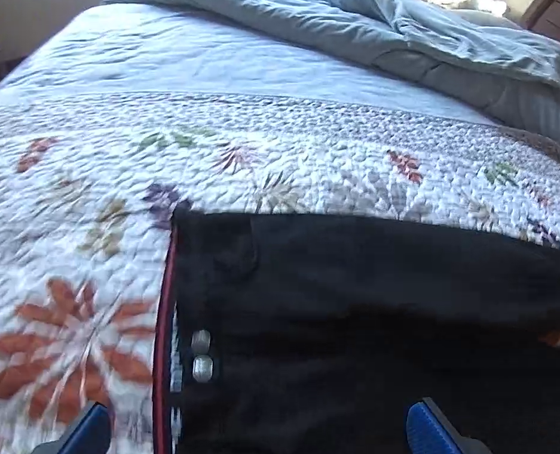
Determine whether the rumpled grey duvet at (410, 40) or point (30, 435) is closer to the camera. Reply in plain English. Comparing the rumpled grey duvet at (410, 40) and point (30, 435), the smaller distance from the camera belongs to point (30, 435).
Given point (395, 98) and point (78, 398), return the one farther from the camera. Reply in plain English. Between point (395, 98) and point (78, 398), the more distant from the lens is point (395, 98).
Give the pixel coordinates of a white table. I don't see a white table.
Which is further off, point (254, 212) or the flowered quilt at (51, 261)? Reply in plain English. Given point (254, 212) and the flowered quilt at (51, 261), the farther one from the lens is point (254, 212).
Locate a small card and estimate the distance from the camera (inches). The camera can't see the small card from here.
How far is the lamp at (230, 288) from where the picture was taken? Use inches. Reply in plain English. I don't see any lamp in this image.
